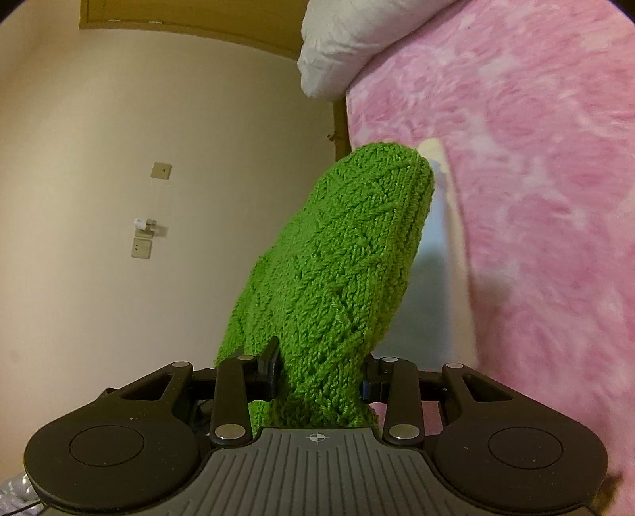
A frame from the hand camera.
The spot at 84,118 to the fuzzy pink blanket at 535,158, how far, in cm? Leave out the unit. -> 183.7
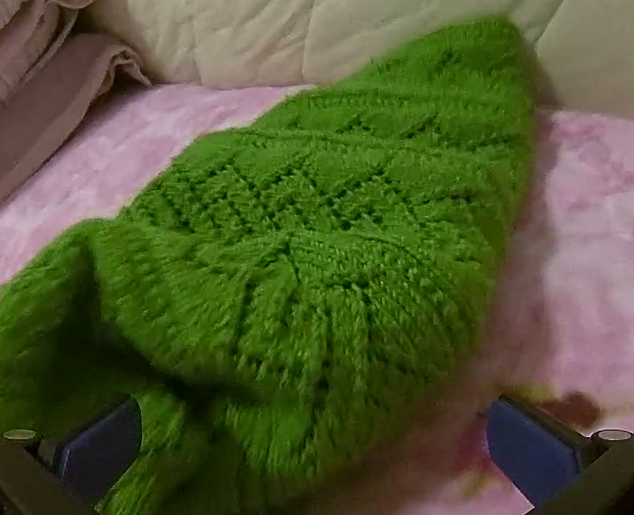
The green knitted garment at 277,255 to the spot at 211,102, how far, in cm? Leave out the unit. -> 40.2
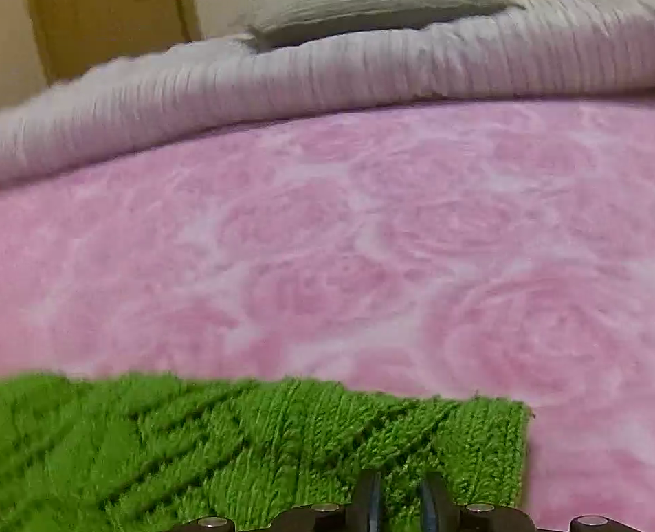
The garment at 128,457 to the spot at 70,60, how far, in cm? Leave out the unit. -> 266.8
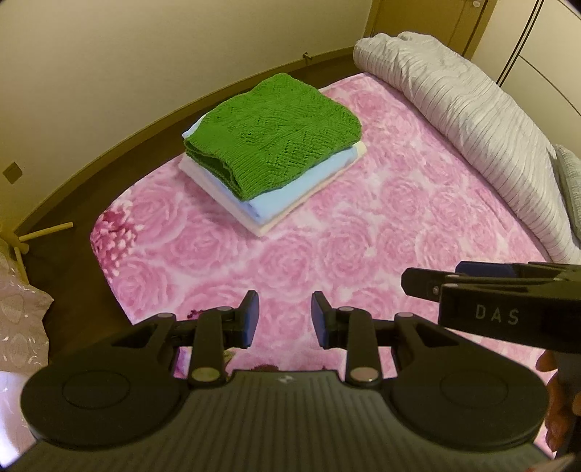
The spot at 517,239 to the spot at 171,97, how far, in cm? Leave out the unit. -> 162.0
